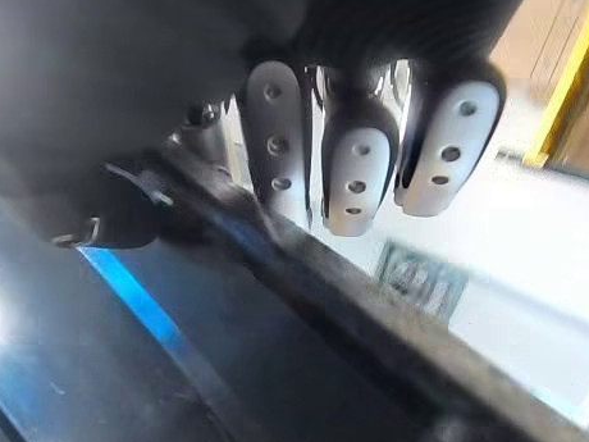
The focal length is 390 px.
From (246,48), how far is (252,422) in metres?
0.086

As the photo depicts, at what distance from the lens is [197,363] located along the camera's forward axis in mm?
105

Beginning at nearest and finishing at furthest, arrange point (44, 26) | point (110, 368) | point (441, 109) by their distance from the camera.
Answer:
point (44, 26) < point (441, 109) < point (110, 368)

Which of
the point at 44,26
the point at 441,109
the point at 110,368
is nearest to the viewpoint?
the point at 44,26

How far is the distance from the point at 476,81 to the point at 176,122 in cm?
5.9

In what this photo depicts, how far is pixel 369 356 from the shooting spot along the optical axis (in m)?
0.081

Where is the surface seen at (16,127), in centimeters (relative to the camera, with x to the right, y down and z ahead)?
(-4.5, -1.5, 6.7)

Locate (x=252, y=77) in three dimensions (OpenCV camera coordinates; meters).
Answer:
(-0.008, -0.028, 0.079)

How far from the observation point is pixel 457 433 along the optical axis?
72 mm

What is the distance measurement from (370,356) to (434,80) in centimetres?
5.8

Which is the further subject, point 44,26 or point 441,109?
point 441,109

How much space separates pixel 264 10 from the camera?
6.6cm

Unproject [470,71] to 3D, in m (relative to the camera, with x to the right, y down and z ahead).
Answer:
(0.034, -0.029, 0.076)

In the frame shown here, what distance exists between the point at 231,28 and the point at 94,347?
11.1cm

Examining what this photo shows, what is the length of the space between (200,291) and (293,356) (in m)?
0.033

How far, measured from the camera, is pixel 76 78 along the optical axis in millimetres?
65

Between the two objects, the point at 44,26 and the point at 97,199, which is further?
the point at 97,199

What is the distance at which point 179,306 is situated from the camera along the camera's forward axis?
0.110 m

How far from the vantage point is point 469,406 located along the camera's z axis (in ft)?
0.230

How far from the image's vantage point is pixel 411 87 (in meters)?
0.085

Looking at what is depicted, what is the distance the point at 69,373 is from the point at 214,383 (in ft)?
0.223

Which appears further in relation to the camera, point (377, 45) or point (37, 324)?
point (37, 324)

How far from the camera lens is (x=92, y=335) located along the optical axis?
0.421ft
